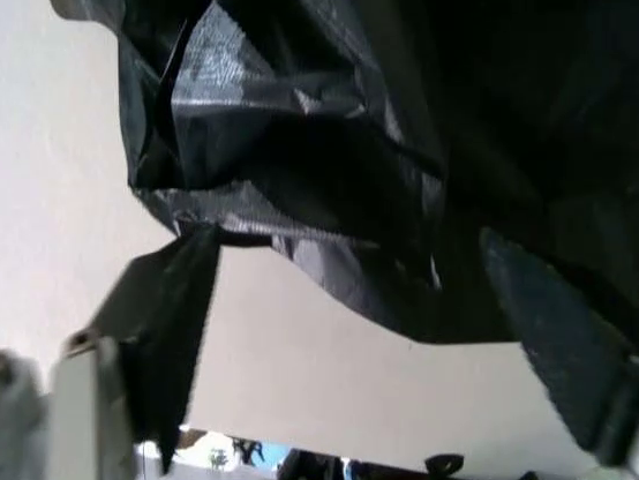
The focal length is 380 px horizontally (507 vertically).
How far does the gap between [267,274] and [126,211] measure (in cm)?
13.9

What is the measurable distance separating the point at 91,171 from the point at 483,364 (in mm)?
434

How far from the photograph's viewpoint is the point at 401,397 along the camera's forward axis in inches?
19.50

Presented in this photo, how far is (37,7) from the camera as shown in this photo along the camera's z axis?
24.4cm

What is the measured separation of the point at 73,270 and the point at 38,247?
0.036m

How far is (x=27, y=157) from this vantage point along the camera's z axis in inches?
12.37

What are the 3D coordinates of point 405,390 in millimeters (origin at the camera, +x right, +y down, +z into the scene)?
(110, 144, 487)

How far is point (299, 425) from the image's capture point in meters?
0.562

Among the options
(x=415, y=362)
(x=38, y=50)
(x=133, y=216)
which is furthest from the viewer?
(x=415, y=362)

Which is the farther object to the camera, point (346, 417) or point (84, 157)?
point (346, 417)

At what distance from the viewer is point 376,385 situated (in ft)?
1.590

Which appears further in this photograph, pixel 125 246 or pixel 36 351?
pixel 36 351

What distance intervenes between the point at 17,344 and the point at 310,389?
1.297 feet

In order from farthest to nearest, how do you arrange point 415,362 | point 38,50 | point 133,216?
1. point 415,362
2. point 133,216
3. point 38,50

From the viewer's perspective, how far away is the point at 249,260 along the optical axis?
0.366 m

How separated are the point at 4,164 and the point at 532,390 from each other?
1.931ft

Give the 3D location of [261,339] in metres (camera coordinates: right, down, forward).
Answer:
(-0.069, 0.088, 0.442)

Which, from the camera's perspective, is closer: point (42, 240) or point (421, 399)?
point (42, 240)

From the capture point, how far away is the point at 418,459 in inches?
23.83

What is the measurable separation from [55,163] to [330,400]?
38.0 cm

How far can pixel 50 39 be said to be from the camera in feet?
0.841

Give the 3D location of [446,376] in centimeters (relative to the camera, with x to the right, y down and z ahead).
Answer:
(15.4, 12.4, 46.1)

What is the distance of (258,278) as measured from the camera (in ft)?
1.247
